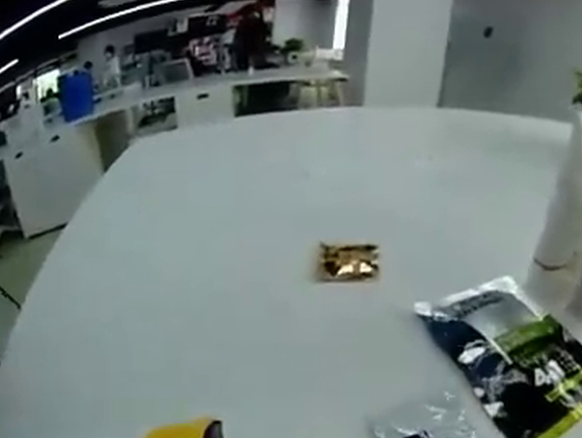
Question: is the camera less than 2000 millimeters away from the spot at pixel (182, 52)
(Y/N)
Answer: N

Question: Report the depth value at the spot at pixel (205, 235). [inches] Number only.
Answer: 16.9

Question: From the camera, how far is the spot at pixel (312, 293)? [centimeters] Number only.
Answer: 31.2

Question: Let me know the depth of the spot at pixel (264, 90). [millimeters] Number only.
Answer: 3207

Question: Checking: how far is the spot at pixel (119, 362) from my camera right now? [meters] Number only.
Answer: 0.261

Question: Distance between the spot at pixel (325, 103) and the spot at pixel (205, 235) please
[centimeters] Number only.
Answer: 310.5

